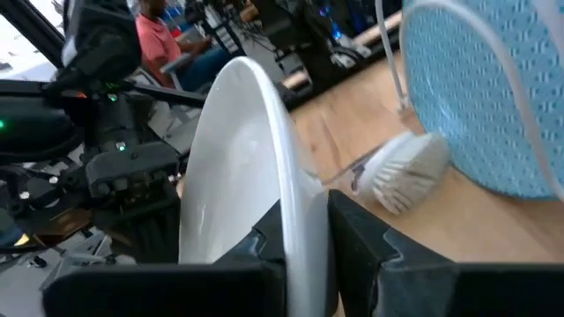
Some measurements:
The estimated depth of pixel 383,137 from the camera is 355 mm.
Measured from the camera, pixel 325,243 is 82 mm away.
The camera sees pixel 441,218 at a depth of 233 mm.
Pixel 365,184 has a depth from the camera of 299 mm.
